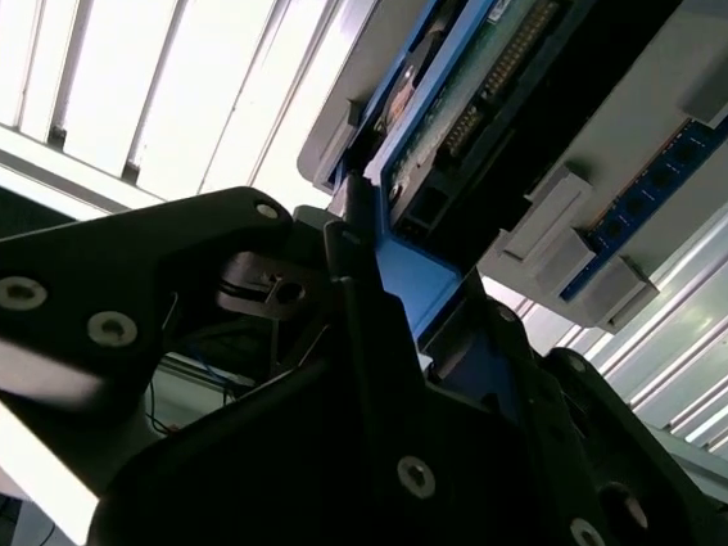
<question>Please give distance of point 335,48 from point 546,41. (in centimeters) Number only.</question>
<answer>16.2</answer>
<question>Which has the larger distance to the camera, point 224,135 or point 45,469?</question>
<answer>point 224,135</answer>
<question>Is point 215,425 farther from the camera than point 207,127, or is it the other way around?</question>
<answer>point 207,127</answer>
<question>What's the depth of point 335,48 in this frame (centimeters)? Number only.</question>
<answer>23.6</answer>
